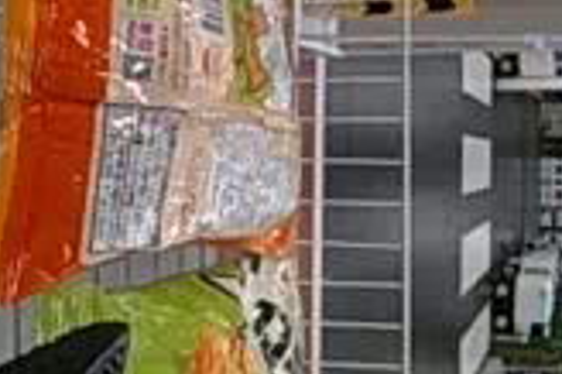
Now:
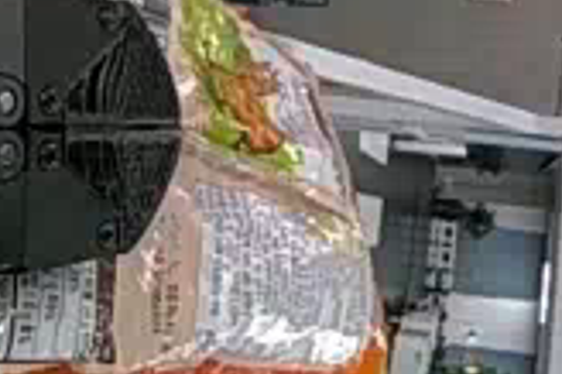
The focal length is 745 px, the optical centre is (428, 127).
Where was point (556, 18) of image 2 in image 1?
out of view
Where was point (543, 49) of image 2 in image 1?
out of view
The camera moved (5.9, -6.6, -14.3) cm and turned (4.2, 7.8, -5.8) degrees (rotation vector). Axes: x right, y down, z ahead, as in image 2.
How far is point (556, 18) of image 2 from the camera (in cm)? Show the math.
In image 1: out of view, so can't triangulate
Estimated depth ≈ 228.2 cm
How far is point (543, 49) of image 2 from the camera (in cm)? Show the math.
In image 1: out of view, so can't triangulate
Estimated depth ≈ 228.4 cm
